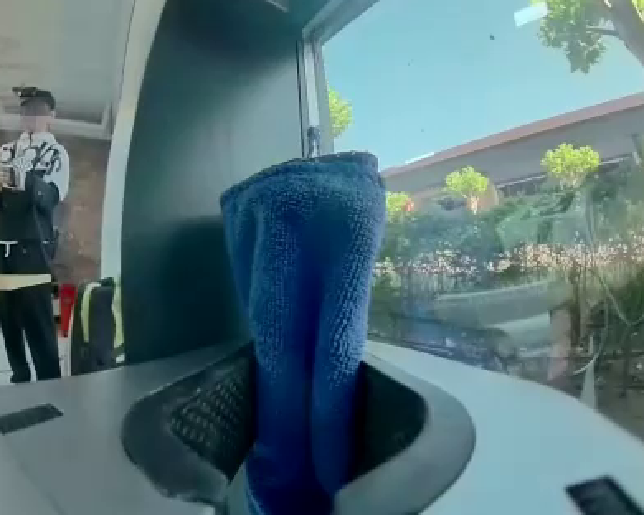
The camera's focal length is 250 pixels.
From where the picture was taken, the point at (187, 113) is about 0.115 m away.
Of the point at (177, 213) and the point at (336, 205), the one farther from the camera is the point at (177, 213).
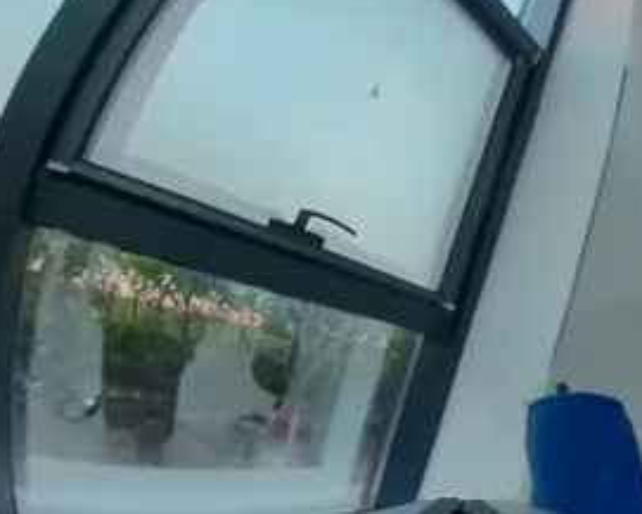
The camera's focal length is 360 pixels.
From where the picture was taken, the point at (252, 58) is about 0.711 m away.
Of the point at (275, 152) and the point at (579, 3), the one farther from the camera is the point at (579, 3).
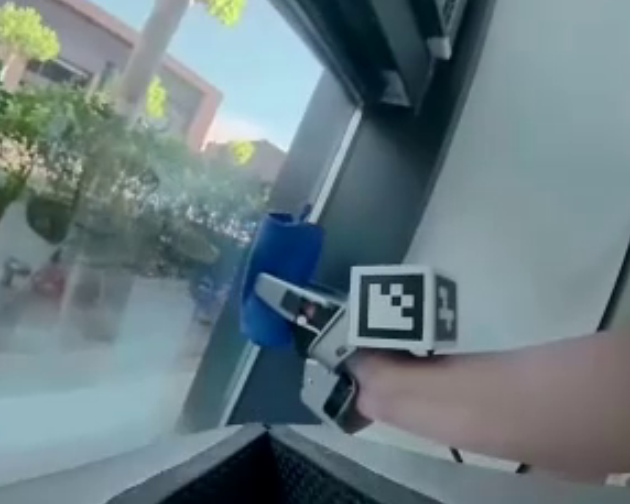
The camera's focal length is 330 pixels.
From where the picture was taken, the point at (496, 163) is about 0.417 m away.
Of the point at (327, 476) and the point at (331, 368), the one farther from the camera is the point at (331, 368).
